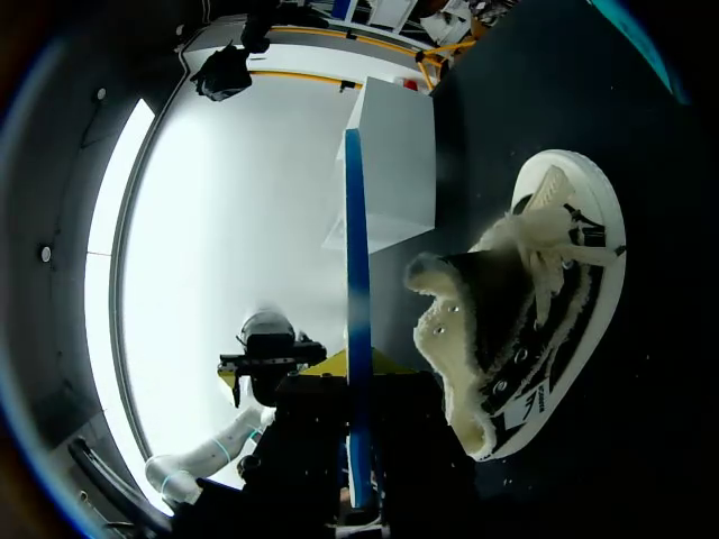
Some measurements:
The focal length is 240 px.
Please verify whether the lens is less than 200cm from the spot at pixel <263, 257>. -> Yes
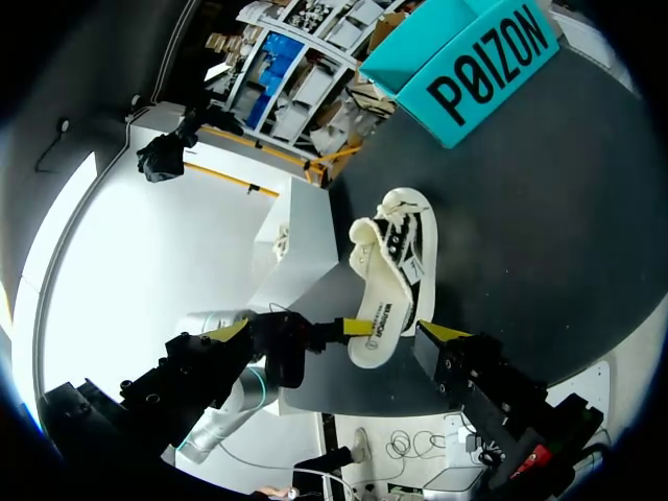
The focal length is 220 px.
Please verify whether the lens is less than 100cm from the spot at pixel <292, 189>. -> Yes
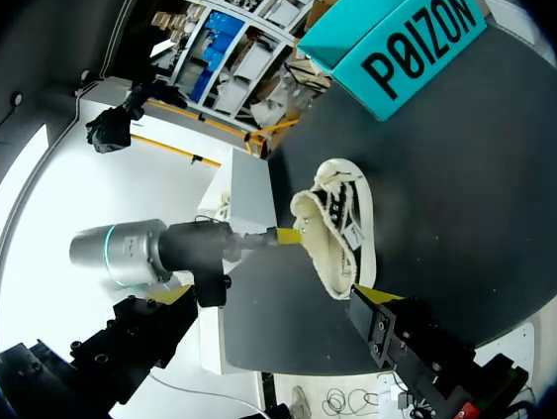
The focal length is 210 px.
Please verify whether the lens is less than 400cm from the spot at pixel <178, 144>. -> Yes
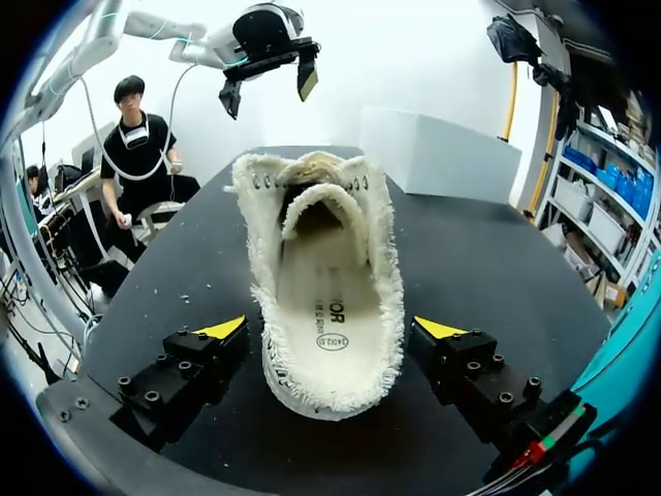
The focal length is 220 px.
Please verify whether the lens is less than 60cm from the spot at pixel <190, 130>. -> No
